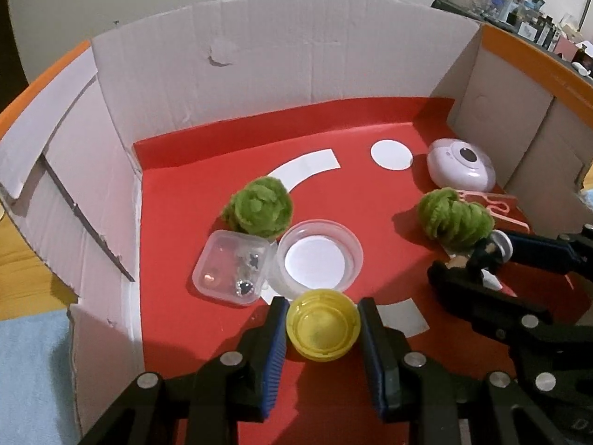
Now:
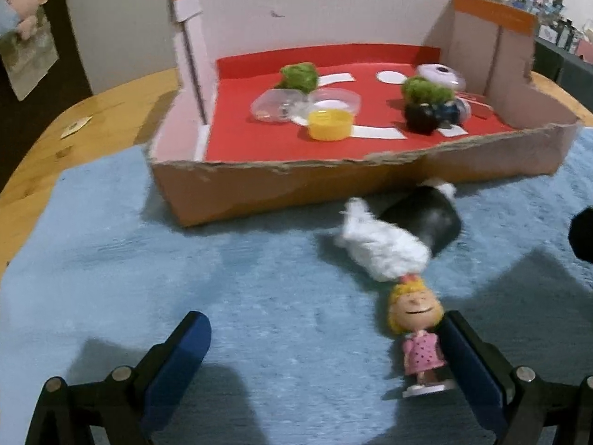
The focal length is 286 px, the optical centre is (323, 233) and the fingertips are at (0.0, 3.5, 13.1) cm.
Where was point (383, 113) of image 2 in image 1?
[393, 253]
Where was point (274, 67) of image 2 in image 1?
[224, 146]
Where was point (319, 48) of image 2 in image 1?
[288, 112]
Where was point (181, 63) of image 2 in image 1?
[59, 232]
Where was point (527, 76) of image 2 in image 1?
[578, 181]
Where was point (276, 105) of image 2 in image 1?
[232, 264]
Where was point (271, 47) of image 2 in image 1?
[216, 115]
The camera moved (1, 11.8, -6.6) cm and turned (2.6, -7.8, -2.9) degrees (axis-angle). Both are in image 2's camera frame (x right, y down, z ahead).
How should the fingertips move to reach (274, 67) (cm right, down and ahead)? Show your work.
In image 1: (224, 146)
Lens distortion: too large to triangulate
Depth by eye ≈ 26.0 cm
Right of the camera ≈ -5.1 cm
Down from the camera ≈ -17.3 cm
Offset = (right, down, depth) - fingertips = (-5.1, -17.3, 26.0) - (0.0, 3.5, 13.1) = (-5.1, -20.8, 12.9) cm
Would the fingertips close on that exact spot? no
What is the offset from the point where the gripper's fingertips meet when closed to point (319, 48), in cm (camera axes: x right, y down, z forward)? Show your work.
In image 1: (288, 112)
Lens distortion: too large to triangulate
Depth by eye ≈ 25.5 cm
Right of the camera ≈ -0.4 cm
Down from the camera ≈ -19.3 cm
Offset = (right, down, depth) - fingertips = (-0.4, -19.3, 25.5) - (0.0, 3.5, 13.1) = (-0.4, -22.8, 12.4) cm
Would the fingertips close on that exact spot? no
